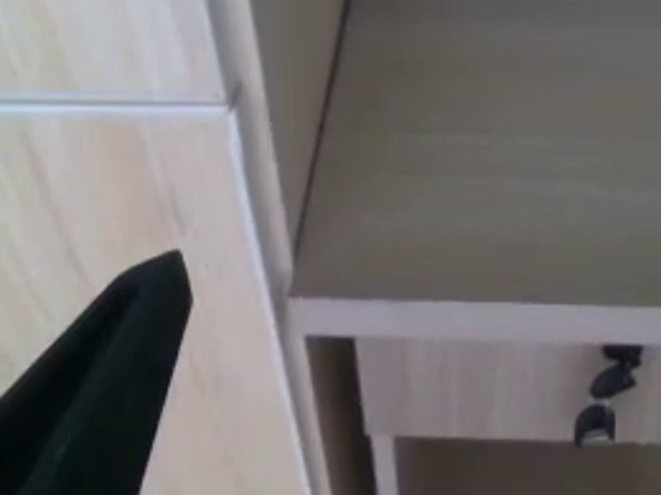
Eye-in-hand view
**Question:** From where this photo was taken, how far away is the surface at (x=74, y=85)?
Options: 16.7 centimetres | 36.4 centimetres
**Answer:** 36.4 centimetres

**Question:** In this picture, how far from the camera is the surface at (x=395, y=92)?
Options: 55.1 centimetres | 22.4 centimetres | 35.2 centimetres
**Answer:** 55.1 centimetres

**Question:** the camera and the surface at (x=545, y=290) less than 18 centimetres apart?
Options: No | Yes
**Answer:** No

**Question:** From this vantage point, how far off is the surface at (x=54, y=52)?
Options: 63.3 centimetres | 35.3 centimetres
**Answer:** 35.3 centimetres

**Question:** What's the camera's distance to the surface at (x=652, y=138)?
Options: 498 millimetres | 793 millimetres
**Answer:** 498 millimetres

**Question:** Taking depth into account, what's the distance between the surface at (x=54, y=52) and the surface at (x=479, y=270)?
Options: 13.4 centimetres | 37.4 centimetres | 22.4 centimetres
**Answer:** 22.4 centimetres

